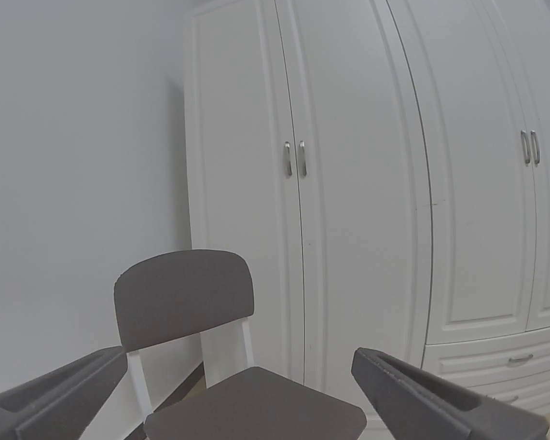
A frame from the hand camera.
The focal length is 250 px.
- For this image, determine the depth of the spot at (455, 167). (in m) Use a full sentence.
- The camera is separated from the spot at (455, 167) by 0.68 meters.
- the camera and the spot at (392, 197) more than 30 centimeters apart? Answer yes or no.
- yes
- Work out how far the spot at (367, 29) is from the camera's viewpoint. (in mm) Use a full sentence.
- The camera is separated from the spot at (367, 29) by 711 millimeters.
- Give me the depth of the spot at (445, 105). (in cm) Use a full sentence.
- Along the camera's viewing axis, the spot at (445, 105) is 67 centimeters out.
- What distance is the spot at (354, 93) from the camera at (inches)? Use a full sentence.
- The depth of the spot at (354, 93) is 29 inches.
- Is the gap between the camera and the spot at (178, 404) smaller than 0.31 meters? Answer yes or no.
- no
